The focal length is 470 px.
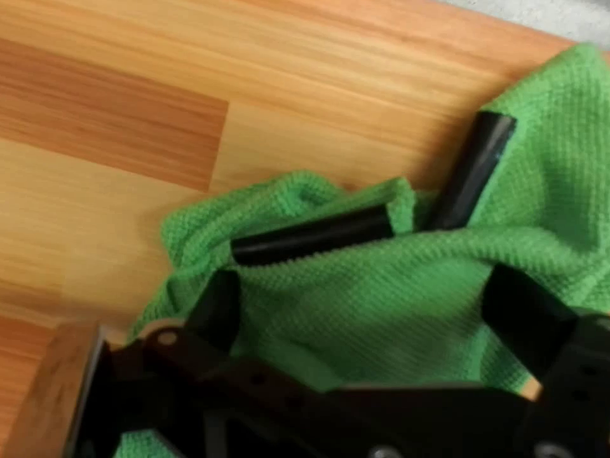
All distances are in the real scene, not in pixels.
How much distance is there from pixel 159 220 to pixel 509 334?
12.3 centimetres

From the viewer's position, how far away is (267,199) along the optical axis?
14.8 cm

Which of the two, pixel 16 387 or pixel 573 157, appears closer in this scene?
pixel 573 157

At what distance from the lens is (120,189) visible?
0.546 feet

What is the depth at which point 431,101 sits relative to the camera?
161 mm

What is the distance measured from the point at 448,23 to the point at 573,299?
0.10m

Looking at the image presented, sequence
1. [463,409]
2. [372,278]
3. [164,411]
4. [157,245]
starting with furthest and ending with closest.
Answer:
[157,245] → [372,278] → [164,411] → [463,409]

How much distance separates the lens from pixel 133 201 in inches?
6.58

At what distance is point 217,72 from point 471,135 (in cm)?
8.6

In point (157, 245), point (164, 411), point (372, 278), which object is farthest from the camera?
point (157, 245)

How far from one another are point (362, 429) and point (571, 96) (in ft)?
0.40

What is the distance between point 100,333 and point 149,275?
68mm

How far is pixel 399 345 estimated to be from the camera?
0.15 meters

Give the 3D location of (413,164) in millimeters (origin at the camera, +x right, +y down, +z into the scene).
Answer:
(37, -22, 165)

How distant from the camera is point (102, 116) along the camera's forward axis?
0.16 metres

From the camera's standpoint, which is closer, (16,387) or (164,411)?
(164,411)

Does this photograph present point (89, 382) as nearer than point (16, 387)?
Yes

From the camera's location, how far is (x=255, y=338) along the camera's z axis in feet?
0.51

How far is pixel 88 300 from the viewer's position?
17.3 centimetres

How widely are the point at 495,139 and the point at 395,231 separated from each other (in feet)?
0.13

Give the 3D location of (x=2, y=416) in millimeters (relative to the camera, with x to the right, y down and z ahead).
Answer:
(-120, 74, 178)

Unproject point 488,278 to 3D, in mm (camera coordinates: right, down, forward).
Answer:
(61, 16, 158)

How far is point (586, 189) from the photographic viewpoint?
0.14 meters
